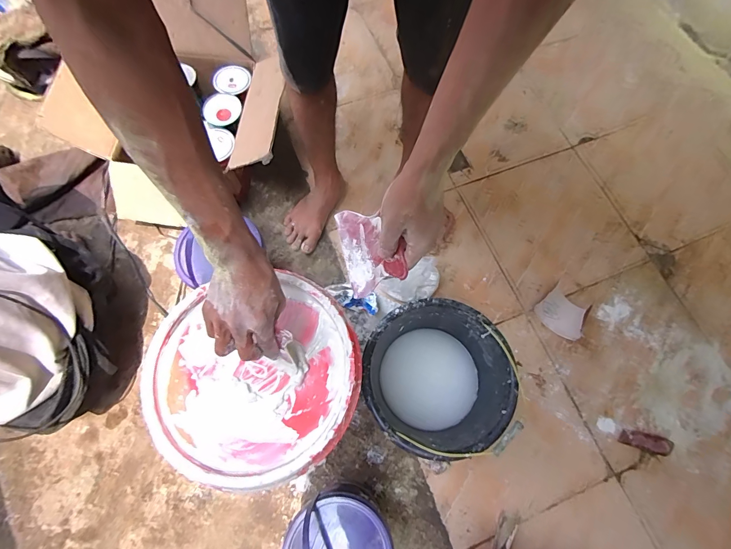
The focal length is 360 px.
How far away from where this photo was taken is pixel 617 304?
0.94 metres

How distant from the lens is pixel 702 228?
1023mm

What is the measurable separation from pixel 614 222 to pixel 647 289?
20.2cm

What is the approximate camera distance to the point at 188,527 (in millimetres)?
760

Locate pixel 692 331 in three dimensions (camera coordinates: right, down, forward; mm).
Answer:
(819, 144, 904)

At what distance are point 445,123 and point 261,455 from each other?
1.558 feet

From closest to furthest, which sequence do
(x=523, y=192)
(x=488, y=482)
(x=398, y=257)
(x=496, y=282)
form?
1. (x=398, y=257)
2. (x=488, y=482)
3. (x=496, y=282)
4. (x=523, y=192)

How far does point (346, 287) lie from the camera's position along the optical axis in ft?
2.88

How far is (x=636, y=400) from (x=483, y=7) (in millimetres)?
920

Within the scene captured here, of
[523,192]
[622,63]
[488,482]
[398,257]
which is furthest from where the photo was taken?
[622,63]

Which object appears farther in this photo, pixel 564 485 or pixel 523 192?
pixel 523 192

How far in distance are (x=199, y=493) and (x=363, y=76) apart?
1246mm

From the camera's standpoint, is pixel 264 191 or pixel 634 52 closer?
pixel 264 191

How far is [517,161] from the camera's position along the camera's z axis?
42.94 inches

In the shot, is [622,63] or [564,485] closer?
[564,485]

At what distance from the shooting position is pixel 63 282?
2.201 ft

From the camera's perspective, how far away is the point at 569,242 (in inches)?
38.88

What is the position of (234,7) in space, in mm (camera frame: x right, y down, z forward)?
(-331, -670, 908)

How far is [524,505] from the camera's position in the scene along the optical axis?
765 mm

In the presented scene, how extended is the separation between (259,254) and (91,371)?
560 millimetres

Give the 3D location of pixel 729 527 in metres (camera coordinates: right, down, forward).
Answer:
(0.779, 0.540, 0.771)

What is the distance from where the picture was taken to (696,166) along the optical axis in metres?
1.08

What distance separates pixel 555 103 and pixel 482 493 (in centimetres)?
116.3
